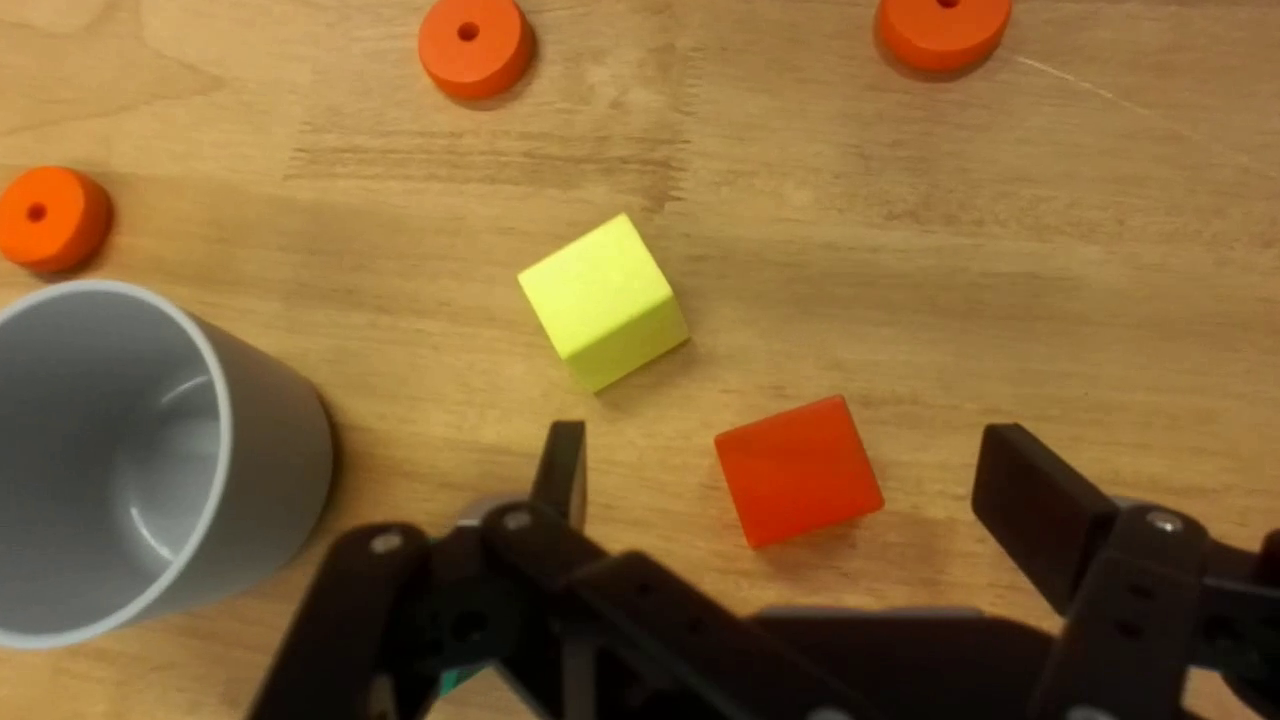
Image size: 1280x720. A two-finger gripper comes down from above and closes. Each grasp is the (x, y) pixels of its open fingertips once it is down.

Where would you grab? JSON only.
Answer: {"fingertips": [[693, 508], [891, 444]]}

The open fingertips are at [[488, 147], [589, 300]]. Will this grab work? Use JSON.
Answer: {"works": false, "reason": "finger_hits_object"}

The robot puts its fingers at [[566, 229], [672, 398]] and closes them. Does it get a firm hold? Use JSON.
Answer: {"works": true}

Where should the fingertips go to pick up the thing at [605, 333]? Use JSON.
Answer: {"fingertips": [[530, 363], [698, 265]]}

